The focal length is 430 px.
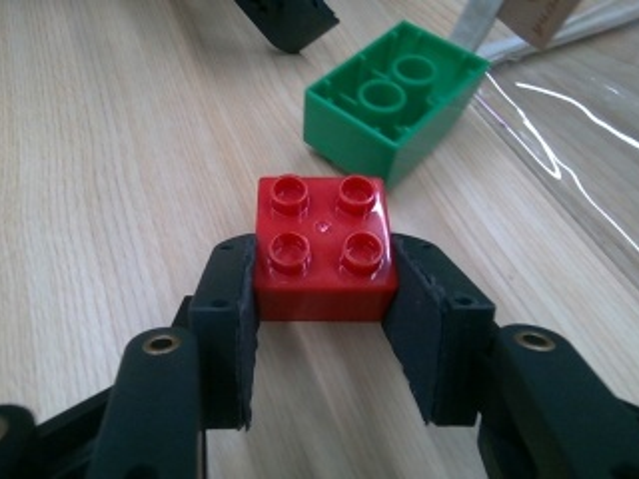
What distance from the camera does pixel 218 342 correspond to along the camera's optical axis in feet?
0.22

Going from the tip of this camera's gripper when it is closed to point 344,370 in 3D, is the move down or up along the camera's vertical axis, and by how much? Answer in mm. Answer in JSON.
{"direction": "down", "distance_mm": 23}

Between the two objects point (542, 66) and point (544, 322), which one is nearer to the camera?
point (544, 322)

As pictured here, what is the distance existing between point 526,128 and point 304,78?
0.08 meters

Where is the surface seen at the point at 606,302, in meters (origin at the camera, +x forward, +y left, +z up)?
(0.118, -0.074, -0.016)

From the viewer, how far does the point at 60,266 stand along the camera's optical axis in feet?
0.37

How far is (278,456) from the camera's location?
9.3 centimetres

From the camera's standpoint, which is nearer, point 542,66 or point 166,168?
point 166,168

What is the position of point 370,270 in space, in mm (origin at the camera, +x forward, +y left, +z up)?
(85, -10, -6)

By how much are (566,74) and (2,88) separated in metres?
0.21

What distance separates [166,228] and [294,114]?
6.0 cm

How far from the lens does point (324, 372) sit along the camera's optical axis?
0.10 metres

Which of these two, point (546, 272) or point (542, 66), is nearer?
point (546, 272)

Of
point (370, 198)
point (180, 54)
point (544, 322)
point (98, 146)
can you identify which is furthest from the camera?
point (180, 54)

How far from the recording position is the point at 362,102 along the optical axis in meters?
0.12

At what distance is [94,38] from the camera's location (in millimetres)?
166

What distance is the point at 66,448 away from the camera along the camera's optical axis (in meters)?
0.06

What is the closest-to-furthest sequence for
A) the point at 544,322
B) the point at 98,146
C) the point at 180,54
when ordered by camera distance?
the point at 544,322 < the point at 98,146 < the point at 180,54

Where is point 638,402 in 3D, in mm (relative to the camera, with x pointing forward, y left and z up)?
(105, -73, -37)

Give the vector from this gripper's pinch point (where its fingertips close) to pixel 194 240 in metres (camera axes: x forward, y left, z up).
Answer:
(0.007, 0.035, 0.008)

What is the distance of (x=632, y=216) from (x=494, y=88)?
0.06 meters

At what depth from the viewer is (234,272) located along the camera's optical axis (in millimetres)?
78

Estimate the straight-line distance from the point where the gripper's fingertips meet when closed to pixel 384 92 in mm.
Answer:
54

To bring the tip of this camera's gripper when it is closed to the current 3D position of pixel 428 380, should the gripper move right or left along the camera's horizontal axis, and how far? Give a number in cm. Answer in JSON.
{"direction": "right", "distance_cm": 1.8}

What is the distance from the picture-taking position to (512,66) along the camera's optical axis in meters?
0.17

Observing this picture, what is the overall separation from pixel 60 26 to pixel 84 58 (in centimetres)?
2.6

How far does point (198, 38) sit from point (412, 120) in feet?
0.32
